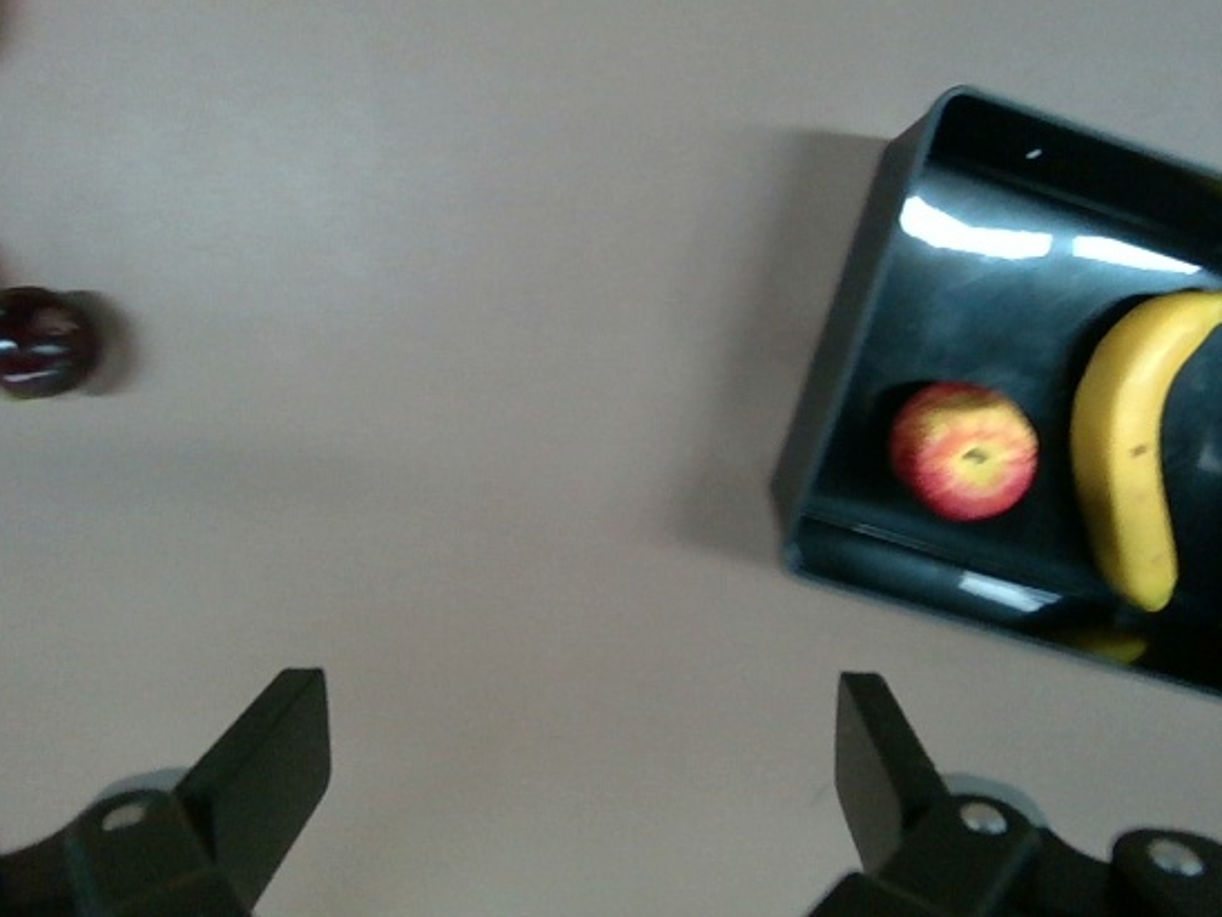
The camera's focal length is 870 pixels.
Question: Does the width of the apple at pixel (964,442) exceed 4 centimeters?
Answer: yes

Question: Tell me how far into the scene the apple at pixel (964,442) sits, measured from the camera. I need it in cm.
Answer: 44.3 centimeters

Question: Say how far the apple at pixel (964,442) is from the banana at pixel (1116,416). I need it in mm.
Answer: 100 millimeters

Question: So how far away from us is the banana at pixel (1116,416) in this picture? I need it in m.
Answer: 0.472 meters

